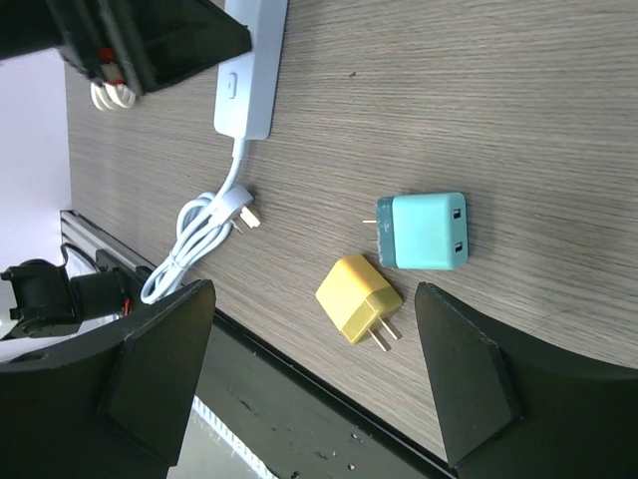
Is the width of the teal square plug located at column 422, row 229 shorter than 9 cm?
Yep.
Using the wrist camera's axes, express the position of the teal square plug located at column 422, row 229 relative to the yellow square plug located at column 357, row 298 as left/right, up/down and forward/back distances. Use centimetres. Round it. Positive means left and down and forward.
(-3, -4, -4)
